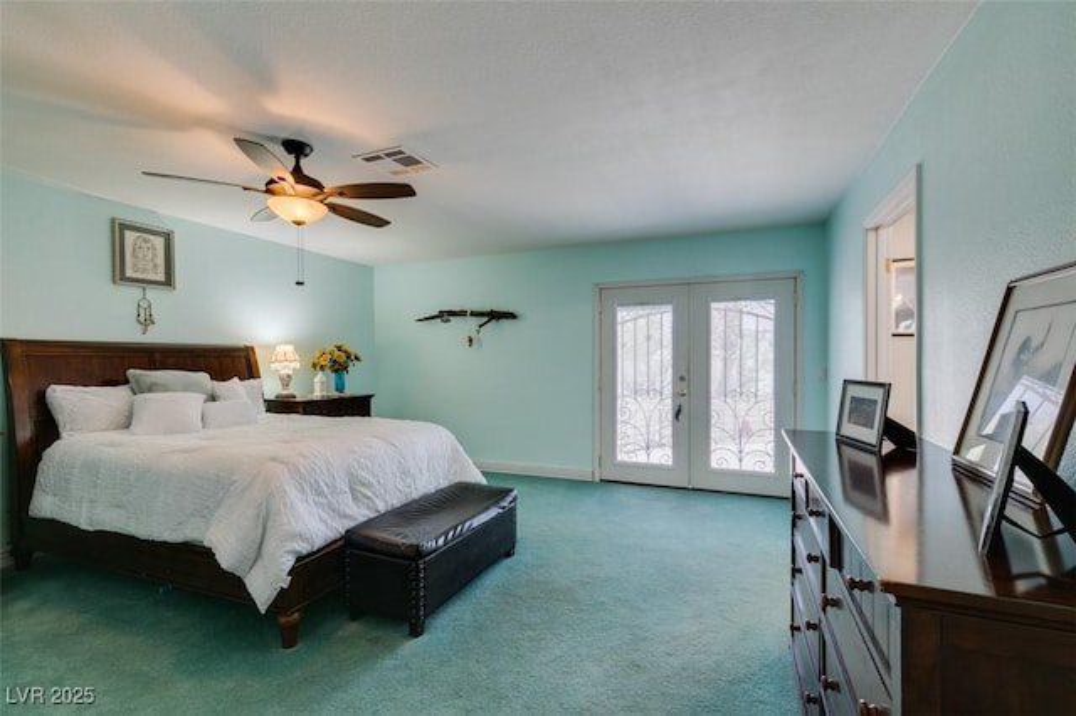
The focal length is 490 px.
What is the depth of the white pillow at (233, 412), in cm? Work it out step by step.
Edge pixels: (202, 416), (258, 411)
Actual span: about 40.4 cm
Span in the image = sqrt((258 - 202)^2 + (416 - 411)^2) = 56 px
Depth = focal length * actual span / span in the image = 490 * 40.4 / 56 = 353.5 cm
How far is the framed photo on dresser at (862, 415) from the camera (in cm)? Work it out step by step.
Edge pixels: (867, 380), (858, 445)
Actual span: about 23.5 cm
Span in the image = sqrt((867 - 858)^2 + (445 - 380)^2) = 66 px
Depth = focal length * actual span / span in the image = 490 * 23.5 / 66 = 174.5 cm
